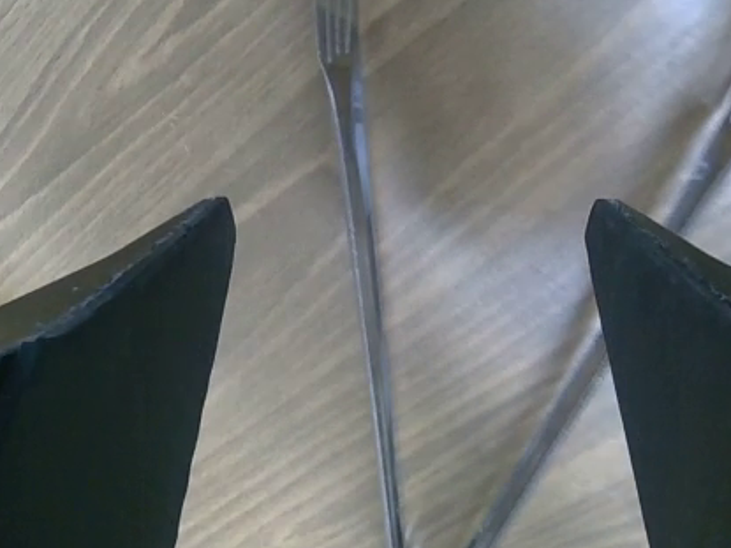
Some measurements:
What's the depth of pixel x=321, y=436 in this frame? Answer in cm. No need to be exact.
Answer: 24 cm.
30 cm: is pixel x=615, y=348 farther than that from the camera?
Answer: No.
Tell me how far it is between pixel x=615, y=348 and pixel x=376, y=501. Answer in cm. No need to be exact.
Answer: 14 cm.
